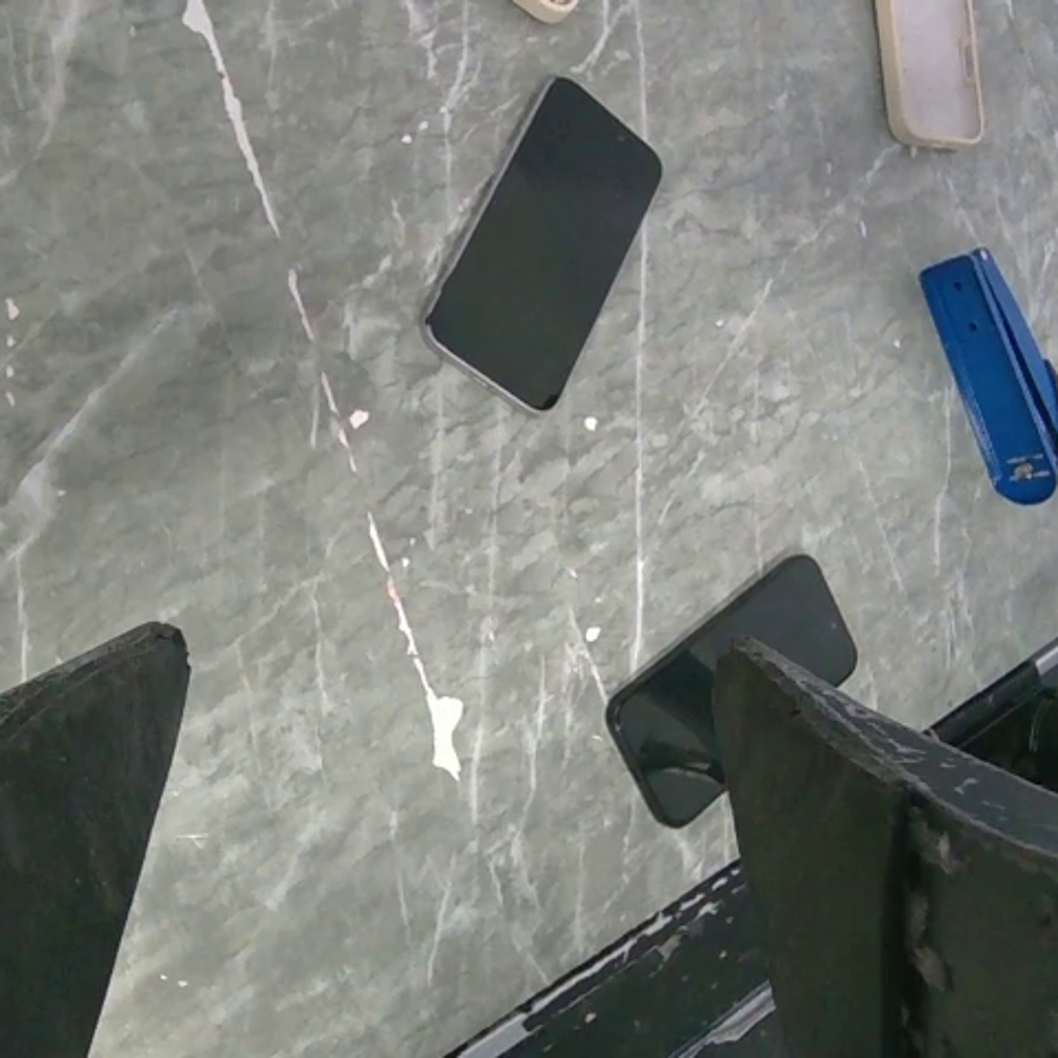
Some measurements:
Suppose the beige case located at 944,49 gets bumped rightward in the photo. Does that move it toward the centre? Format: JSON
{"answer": "no"}
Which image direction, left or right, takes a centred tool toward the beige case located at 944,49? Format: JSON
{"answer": "right"}
